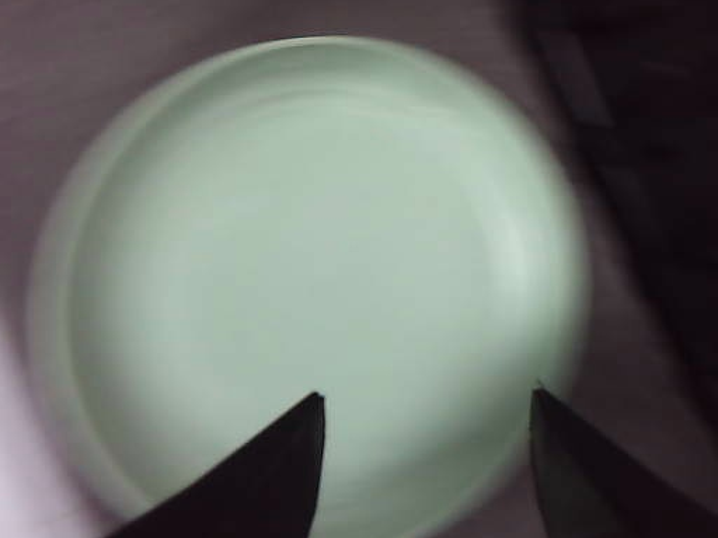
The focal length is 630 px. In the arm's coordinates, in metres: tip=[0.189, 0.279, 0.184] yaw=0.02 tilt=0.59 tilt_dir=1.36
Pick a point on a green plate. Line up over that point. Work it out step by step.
Green plate: at (326, 215)
Going straight down, the gripper lands at: (368, 400)
Error right in the image ≈ -0.022 m
Error up in the image ≈ 0.080 m
Image right, in the arm's axes = (cos(yaw), sin(yaw)) = (cos(0.02), sin(0.02)) = (1.000, 0.020)
Image up, in the arm's axes = (-sin(yaw), cos(yaw)) = (-0.020, 1.000)
Move = error right · image right + error up · image up = -0.022 · (1.000, 0.020) + 0.080 · (-0.020, 1.000) = (-0.024, 0.080) m
Target = tip + move = (0.189, 0.279) + (-0.024, 0.080) = (0.165, 0.359) m
Length of the move = √((-0.024)² + 0.080²) = 0.084 m
Already lined up (within 0.02 m)? 0.084 ≥ 0.02, so no
